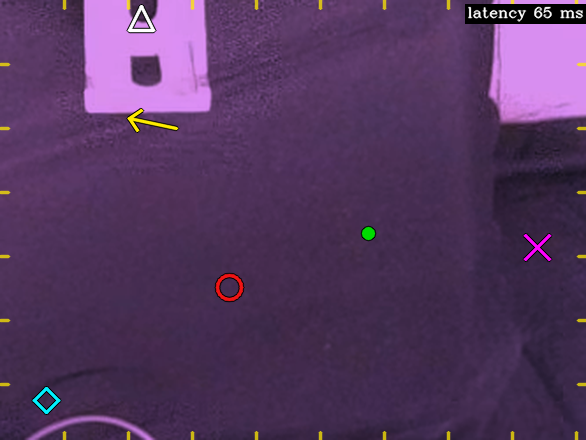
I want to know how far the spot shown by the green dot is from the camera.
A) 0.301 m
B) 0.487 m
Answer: A
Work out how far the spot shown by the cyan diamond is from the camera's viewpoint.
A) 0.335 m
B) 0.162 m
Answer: A
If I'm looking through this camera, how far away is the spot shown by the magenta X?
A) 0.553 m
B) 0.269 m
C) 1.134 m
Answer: C
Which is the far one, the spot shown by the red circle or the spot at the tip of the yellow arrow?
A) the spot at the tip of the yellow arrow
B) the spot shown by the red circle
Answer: B
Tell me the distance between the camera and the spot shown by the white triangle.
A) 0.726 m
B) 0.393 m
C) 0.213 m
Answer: C
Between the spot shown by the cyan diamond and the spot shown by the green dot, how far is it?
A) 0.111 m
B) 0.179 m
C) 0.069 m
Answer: B
